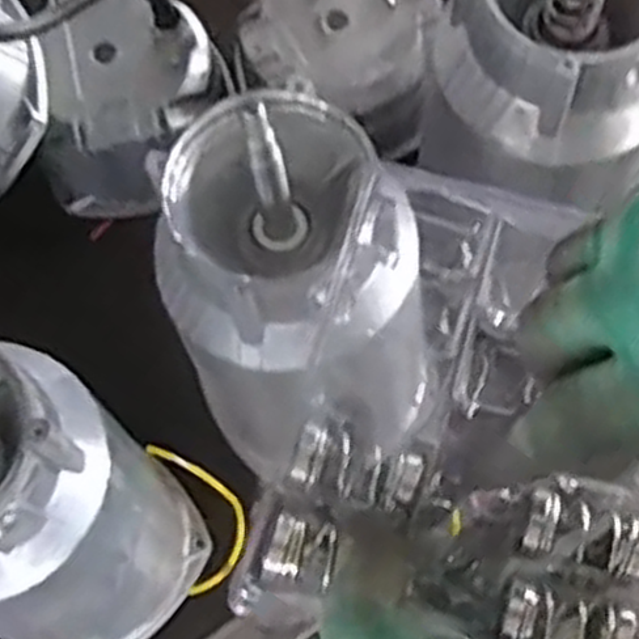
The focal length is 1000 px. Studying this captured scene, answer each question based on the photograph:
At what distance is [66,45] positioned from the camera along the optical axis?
2.072ft

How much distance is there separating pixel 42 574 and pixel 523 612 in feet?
0.702

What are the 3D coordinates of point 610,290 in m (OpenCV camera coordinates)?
(0.078, -0.007, 0.269)

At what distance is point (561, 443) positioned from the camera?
271 millimetres

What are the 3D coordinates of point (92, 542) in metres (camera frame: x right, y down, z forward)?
(-0.099, 0.097, 0.430)

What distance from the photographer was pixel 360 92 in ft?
2.054

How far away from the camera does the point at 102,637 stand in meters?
0.527

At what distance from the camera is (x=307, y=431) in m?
0.329

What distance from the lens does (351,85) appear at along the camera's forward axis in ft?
2.055

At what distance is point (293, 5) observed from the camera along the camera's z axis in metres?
0.645

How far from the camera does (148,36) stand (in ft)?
2.094

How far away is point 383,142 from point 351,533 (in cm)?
37.0

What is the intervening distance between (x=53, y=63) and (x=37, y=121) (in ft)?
0.120

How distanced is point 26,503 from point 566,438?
22.7cm

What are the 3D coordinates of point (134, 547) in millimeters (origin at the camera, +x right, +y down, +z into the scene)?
(-90, 111, 479)

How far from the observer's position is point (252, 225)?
45.2 centimetres
